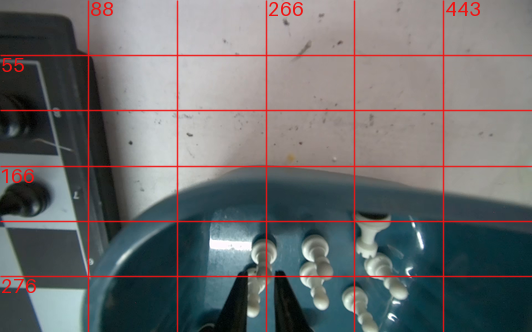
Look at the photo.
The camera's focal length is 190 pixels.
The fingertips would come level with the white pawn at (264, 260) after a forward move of 13 millimeters.
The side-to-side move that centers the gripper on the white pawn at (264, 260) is 3 millimeters right.
